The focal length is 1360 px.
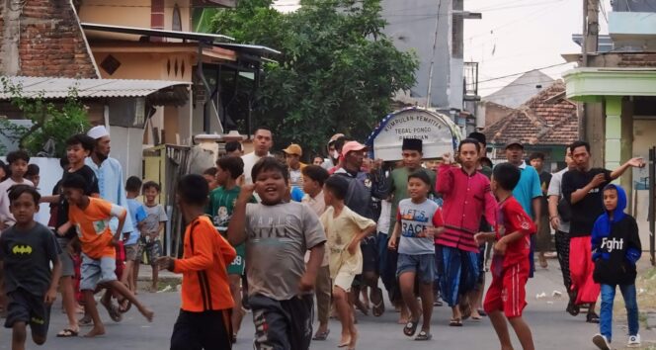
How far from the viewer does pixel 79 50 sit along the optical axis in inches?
1014

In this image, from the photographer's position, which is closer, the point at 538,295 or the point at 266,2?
the point at 538,295

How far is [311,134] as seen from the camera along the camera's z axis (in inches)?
1508

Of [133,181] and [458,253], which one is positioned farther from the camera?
[133,181]

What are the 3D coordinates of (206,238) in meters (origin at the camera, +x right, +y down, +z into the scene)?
(-0.76, 0.40, 8.56)

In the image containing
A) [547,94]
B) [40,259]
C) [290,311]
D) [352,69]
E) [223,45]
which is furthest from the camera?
[547,94]

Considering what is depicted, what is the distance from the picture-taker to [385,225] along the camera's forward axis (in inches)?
596

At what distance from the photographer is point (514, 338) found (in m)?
13.2

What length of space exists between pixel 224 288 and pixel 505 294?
2792mm

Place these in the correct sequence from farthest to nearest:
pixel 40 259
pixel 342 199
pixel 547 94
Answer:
1. pixel 547 94
2. pixel 342 199
3. pixel 40 259

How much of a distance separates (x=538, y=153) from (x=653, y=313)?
7667mm

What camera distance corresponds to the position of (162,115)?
93.9 feet

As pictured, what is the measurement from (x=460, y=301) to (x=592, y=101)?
14070 mm

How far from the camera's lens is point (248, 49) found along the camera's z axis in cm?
2811

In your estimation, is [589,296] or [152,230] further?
[152,230]

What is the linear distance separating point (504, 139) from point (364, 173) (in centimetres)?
4121

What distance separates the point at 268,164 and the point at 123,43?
63.1ft

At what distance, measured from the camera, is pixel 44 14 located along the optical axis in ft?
86.5

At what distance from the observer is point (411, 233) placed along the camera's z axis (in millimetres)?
13281

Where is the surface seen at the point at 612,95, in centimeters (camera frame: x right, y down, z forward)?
(543, -152, 2591)

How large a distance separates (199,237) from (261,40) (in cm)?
3105

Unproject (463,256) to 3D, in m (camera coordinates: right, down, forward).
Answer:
(1.41, 0.85, 14.10)

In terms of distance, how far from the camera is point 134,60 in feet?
90.6
